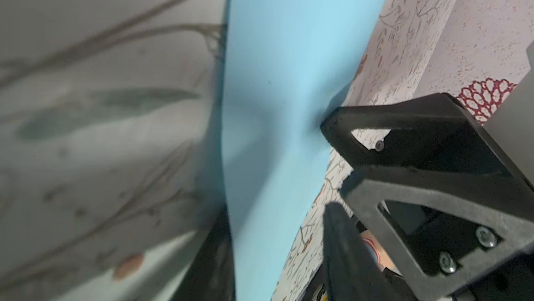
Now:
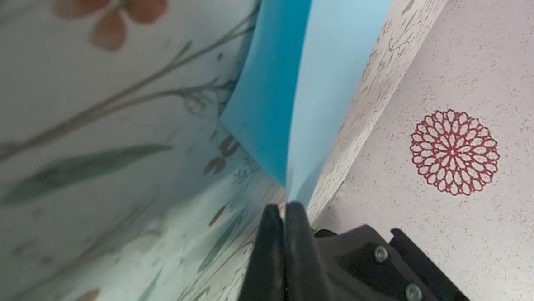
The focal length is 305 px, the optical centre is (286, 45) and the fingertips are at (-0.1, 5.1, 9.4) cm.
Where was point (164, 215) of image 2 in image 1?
[199, 177]
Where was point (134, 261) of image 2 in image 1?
[176, 226]
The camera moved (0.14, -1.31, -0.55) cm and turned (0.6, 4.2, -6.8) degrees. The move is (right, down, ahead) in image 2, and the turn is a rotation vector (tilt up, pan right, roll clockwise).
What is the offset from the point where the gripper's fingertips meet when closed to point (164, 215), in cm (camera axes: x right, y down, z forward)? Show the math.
Same point in image 1: (199, 177)
Lens distortion: small
Without the rotation = (199, 177) rotated by (-0.6, -4.2, 6.8) degrees = (158, 171)
Disparity in y = 171 - 215 = -44 px
Pixels from centre = 171 - 45 = 126 px
Depth = (focal length * move down - pixels from centre * move ahead) / disparity = (305 * (-1.31) - 126 * (-0.55)) / (-44) = (-399.55 - (-69.3)) / (-44) = -330.25 / (-44) = 7.5 cm
Right of the camera ~ -3.0 cm
Down from the camera ~ 3.9 cm
From the fingertips = (right, down, depth) - fingertips = (-3.0, 3.9, 7.5) - (-0.1, 5.1, 9.4) = (-2.9, -1.2, -1.9) cm
Is that point where the fingertips would close? no
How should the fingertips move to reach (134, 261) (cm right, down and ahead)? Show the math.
Same point in image 1: (176, 226)
Lens distortion: small
Without the rotation = (176, 226) rotated by (-0.6, -4.2, 6.8) degrees = (127, 220)
Disparity in y = 220 - 261 = -41 px
Pixels from centre = 220 - 45 = 175 px
Depth = (focal length * move down - pixels from centre * move ahead) / disparity = (305 * (-1.31) - 175 * (-0.55)) / (-41) = (-399.55 - (-96.25)) / (-41) = -303.3 / (-41) = 7.4 cm
Right of the camera ~ -3.7 cm
Down from the camera ~ 4.9 cm
From the fingertips = (right, down, depth) - fingertips = (-3.7, 4.9, 7.4) - (-0.1, 5.1, 9.4) = (-3.6, -0.2, -2.0) cm
Is that point where the fingertips would close? maybe
